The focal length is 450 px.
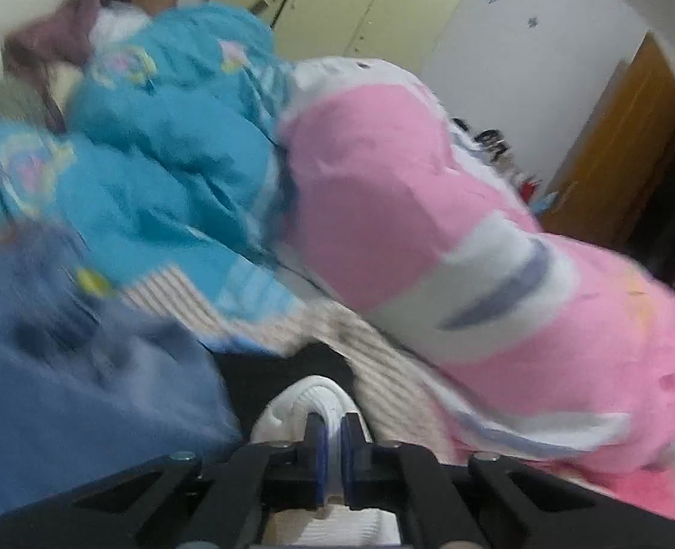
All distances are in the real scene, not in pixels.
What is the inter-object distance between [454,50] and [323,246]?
2.239 m

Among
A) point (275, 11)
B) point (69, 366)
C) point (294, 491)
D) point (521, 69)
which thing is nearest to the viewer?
point (294, 491)

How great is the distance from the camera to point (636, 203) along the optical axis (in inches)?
94.58

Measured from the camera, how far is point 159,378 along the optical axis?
0.880 feet

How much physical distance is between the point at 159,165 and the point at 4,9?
59.6cm

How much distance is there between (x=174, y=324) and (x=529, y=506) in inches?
12.30

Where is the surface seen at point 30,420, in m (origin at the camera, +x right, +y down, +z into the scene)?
(-0.177, 0.080, 0.203)

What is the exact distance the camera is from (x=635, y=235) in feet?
7.800

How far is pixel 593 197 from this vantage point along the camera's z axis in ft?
7.526

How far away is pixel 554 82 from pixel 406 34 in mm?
1022

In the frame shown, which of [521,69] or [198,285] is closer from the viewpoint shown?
[198,285]

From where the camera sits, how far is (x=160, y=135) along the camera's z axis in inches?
21.73

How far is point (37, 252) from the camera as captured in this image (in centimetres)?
25.0

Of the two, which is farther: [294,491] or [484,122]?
[484,122]

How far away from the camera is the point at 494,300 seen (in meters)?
0.466

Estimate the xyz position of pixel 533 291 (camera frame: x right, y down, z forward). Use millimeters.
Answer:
(214, 15, 456)

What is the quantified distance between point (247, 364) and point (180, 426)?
111 mm

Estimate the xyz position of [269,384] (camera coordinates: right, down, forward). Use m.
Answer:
(-0.054, 0.086, 0.342)

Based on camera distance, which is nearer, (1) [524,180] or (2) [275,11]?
(2) [275,11]

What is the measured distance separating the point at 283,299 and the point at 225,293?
6.3cm

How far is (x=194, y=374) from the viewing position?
30.0cm

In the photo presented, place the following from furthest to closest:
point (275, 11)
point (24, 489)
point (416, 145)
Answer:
point (275, 11)
point (416, 145)
point (24, 489)

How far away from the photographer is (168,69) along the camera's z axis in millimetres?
630
